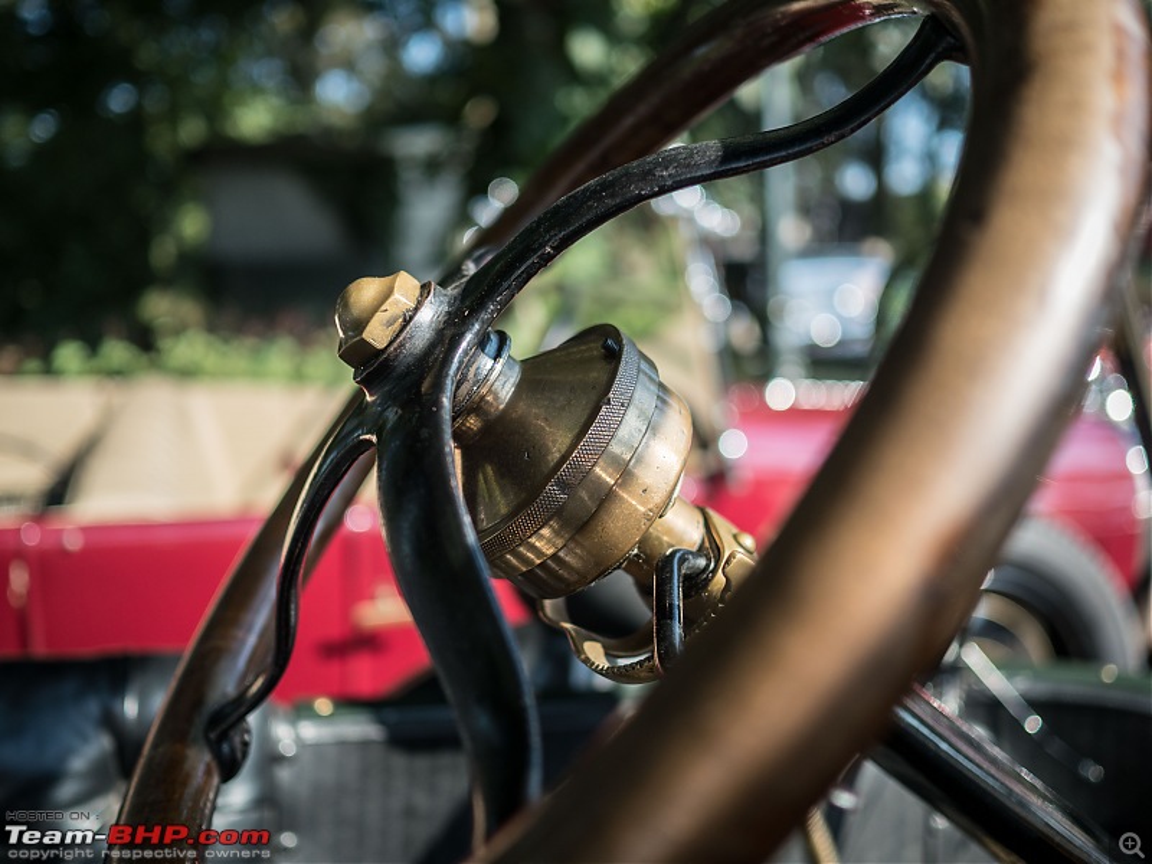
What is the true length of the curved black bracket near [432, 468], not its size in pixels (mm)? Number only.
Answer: 330
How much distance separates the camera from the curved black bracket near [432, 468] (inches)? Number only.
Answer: 20.4
